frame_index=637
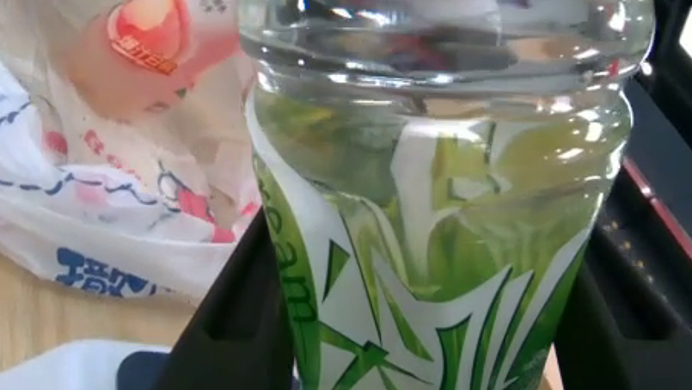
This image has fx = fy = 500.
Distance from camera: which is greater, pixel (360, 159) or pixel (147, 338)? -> Pixel (147, 338).
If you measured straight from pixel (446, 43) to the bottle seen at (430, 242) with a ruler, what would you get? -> 2.9 cm.
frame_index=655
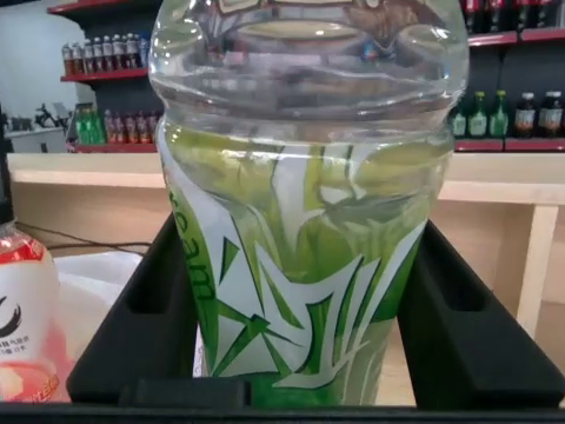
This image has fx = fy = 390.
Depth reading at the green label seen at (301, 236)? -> 7.5 cm.
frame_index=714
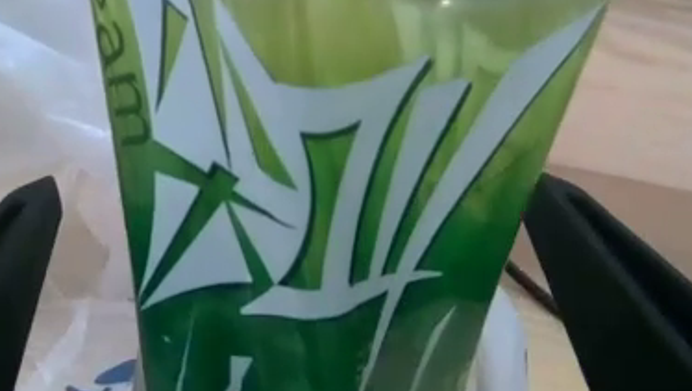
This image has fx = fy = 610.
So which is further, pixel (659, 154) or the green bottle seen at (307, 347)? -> Pixel (659, 154).
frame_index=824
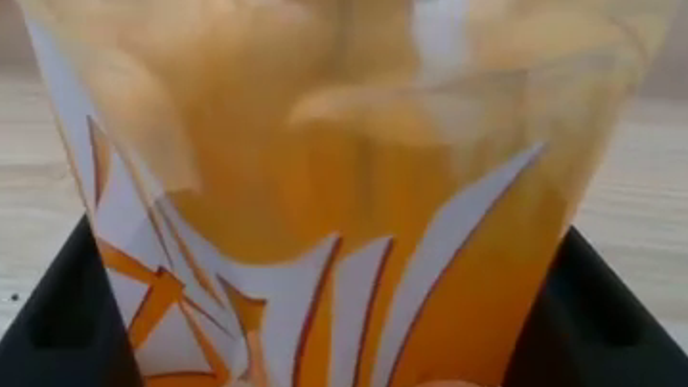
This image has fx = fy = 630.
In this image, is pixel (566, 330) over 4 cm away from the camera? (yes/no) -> Yes.
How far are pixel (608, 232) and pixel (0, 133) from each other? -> 28.1 cm.
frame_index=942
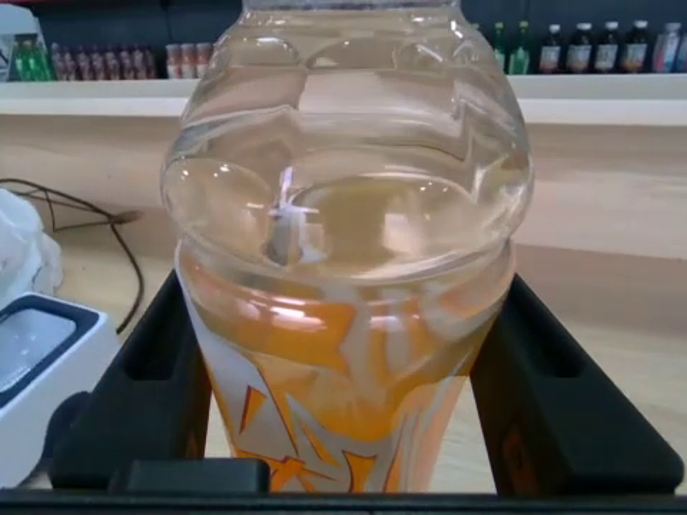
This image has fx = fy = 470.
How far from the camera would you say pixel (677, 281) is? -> 46.7 cm.
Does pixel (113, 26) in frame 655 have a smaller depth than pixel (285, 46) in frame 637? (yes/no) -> No.
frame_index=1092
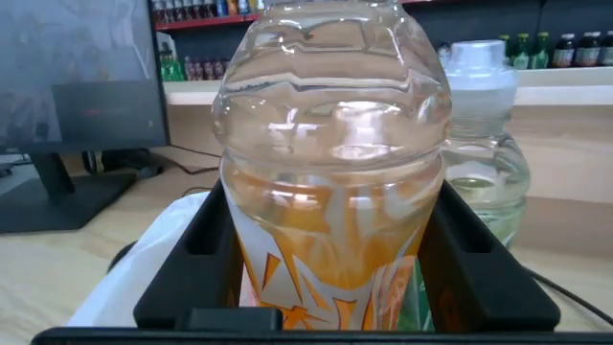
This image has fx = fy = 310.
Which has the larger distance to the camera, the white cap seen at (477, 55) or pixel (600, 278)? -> Pixel (600, 278).
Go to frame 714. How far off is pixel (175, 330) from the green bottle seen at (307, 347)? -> 1.9 cm.
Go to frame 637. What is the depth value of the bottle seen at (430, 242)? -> 7.3 cm.
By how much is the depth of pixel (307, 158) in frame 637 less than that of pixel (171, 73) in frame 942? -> 191.5 cm.
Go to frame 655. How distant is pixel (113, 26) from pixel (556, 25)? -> 214.4 cm.
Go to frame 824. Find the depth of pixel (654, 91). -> 34.3 cm.
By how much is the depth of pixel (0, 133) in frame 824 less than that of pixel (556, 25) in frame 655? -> 129.9 cm.
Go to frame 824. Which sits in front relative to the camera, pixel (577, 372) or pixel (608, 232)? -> Pixel (577, 372).
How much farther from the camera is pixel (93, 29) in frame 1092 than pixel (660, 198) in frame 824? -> 19.4 cm.
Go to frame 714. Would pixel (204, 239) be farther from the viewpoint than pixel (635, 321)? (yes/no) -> No.
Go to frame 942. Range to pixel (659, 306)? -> 43.7 cm.
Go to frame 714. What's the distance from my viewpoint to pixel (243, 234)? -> 7.2 cm.
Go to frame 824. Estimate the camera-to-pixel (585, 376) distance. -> 8.0 cm.
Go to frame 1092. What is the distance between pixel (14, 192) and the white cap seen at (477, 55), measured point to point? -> 82.4 cm.
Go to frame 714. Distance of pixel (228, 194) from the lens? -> 7.0 cm.
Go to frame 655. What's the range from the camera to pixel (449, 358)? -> 7.5 cm.
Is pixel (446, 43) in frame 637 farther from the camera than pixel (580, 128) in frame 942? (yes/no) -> No.
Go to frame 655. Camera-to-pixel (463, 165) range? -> 44.7 cm.
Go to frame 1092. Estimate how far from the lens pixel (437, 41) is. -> 177.2 cm.
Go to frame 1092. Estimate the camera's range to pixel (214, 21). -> 189.6 cm.
